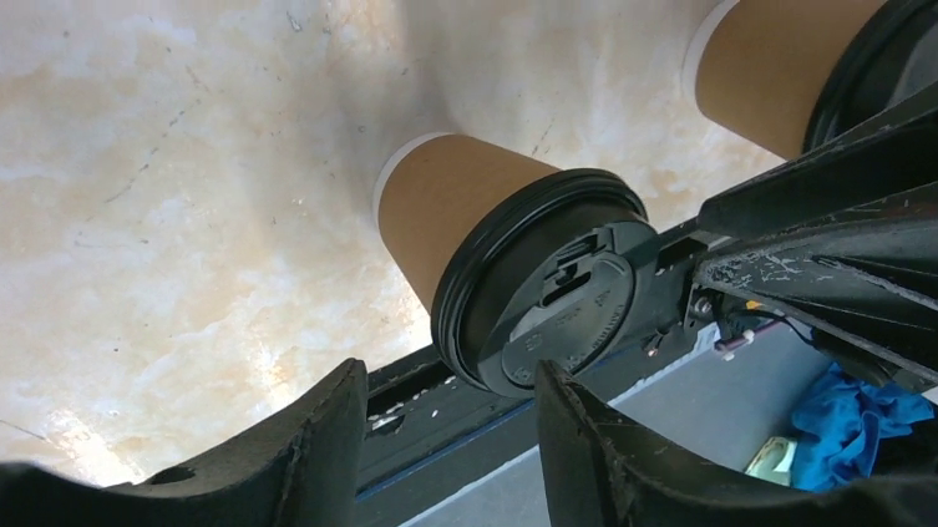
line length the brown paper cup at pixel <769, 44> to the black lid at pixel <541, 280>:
187 mm.
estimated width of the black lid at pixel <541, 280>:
82 mm.
